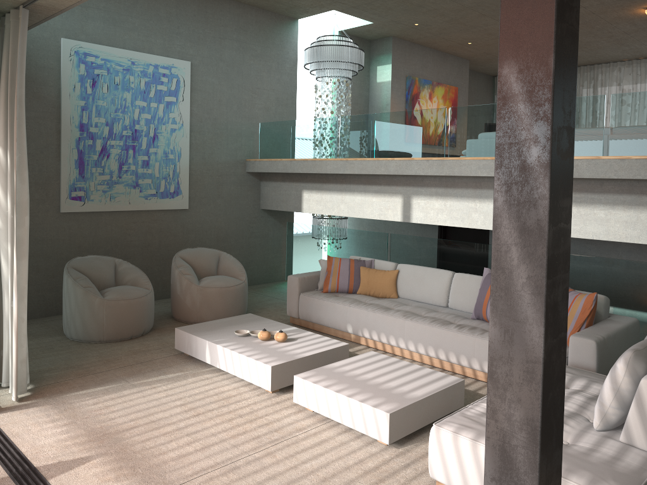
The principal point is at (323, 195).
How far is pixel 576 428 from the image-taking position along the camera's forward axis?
10.0ft

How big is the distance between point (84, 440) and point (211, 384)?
1.18m

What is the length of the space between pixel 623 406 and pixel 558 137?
8.05ft

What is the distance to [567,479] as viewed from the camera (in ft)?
8.34

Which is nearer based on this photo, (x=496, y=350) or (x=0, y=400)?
(x=496, y=350)

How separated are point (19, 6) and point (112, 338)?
10.6 feet

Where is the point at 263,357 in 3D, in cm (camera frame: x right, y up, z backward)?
(-49, -132, -455)

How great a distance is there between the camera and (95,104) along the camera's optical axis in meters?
6.84

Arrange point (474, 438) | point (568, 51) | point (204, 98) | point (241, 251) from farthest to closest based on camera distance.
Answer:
point (241, 251), point (204, 98), point (474, 438), point (568, 51)

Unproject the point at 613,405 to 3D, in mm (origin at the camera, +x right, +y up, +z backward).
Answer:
(1543, -1117, -2968)

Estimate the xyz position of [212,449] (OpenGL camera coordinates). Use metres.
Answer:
(-0.70, -1.60, -3.50)

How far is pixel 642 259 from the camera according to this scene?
6.46 metres

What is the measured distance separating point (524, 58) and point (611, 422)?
262 cm

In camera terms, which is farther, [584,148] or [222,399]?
[584,148]

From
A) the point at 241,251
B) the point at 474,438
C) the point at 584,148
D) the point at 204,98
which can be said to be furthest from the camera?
the point at 241,251

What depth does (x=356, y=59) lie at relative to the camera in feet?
29.3

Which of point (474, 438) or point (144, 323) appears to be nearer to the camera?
point (474, 438)

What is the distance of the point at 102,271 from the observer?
608cm

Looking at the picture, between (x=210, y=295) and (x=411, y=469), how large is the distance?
3588 millimetres

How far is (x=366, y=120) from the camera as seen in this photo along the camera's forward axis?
710cm

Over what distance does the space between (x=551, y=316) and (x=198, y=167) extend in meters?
7.17

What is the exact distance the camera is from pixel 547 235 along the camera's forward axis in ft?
3.73

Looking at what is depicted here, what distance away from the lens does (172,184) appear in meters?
7.63
